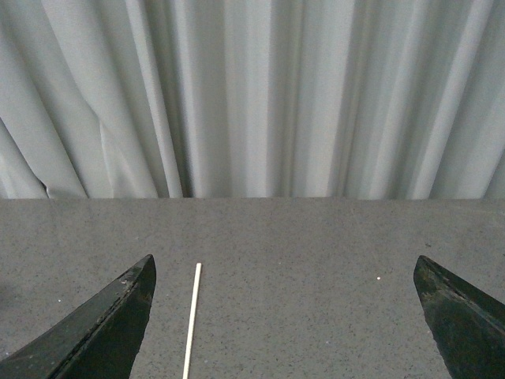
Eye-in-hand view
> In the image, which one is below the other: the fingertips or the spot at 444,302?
The spot at 444,302 appears below the fingertips in the image.
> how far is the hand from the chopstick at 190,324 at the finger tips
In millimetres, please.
The chopstick at 190,324 lies roughly 354 mm from the fingertips.
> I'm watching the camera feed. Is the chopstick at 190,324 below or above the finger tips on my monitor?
The chopstick at 190,324 appears below the finger tips in the camera image.
